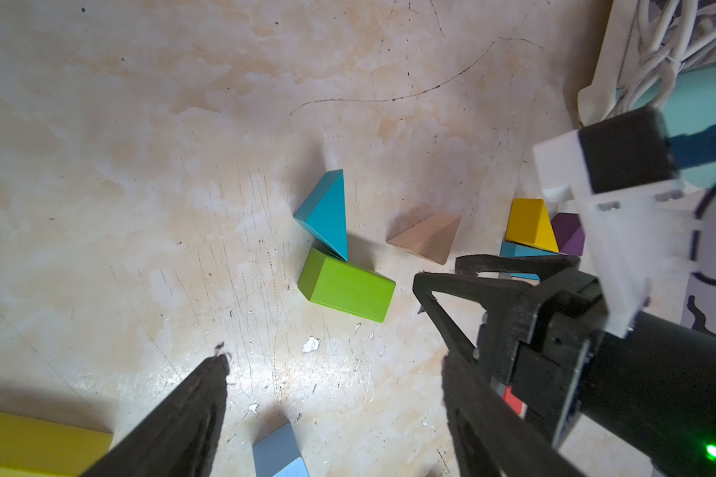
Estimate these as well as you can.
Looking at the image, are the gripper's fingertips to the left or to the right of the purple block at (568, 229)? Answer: left
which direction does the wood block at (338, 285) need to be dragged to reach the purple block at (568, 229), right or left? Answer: right
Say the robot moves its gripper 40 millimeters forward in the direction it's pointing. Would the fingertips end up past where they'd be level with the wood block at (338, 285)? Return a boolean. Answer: false
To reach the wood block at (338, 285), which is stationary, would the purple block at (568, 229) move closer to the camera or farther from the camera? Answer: closer
